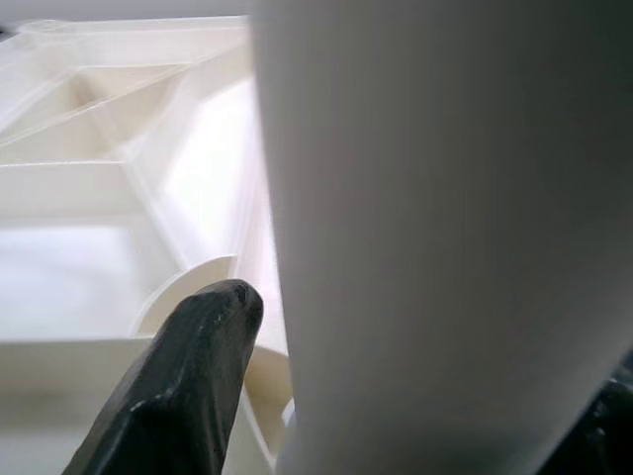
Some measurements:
point <252, 331> depth value: 93 mm.
farther from viewpoint point <246, 317> vs point <162, 355>: Point <246, 317>.
point <523, 194> camera range: 46 mm.
farther from lens, point <595, 105> or point <258, 317>: Point <258, 317>.
